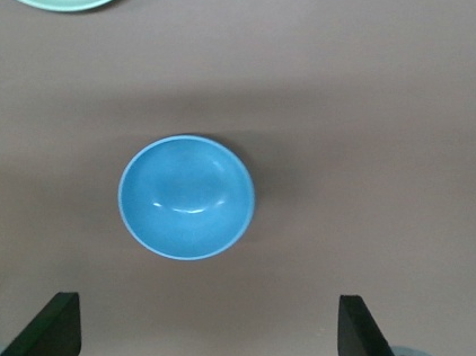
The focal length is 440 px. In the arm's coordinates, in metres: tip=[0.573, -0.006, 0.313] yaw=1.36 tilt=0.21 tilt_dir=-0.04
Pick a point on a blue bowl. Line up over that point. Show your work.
Blue bowl: at (186, 198)
Where the gripper would land: (217, 111)
Error right in the image ≈ -0.038 m
Error up in the image ≈ -0.096 m
Image right, in the arm's axes = (cos(yaw), sin(yaw)) = (cos(1.36), sin(1.36)) = (0.209, 0.978)
Image up, in the arm's axes = (-sin(yaw), cos(yaw)) = (-0.978, 0.209)
Move = error right × image right + error up × image up = -0.038 × (0.209, 0.978) + (-0.096) × (-0.978, 0.209) = (0.086, -0.057) m
Goal = tip + move = (0.573, -0.006) + (0.086, -0.057) = (0.659, -0.063) m
Length of the move = √(0.086² + (-0.057)²) = 0.103 m
Lined up already (within 0.02 m)? 0.103 ≥ 0.02, so no
